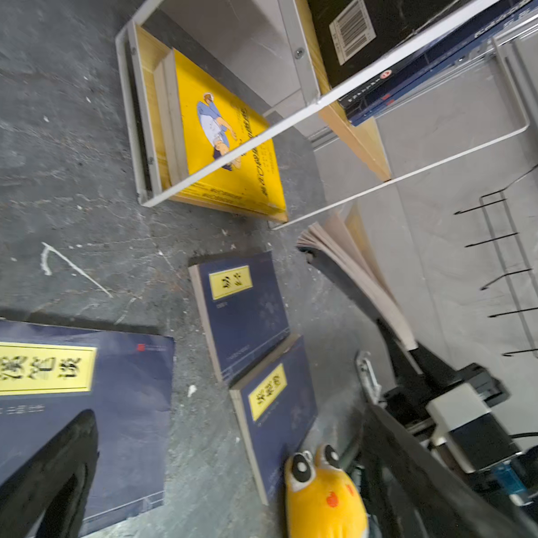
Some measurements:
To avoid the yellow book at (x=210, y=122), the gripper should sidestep right.
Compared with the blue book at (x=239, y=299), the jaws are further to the left in the image.
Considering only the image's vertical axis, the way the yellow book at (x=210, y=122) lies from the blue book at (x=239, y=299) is up.
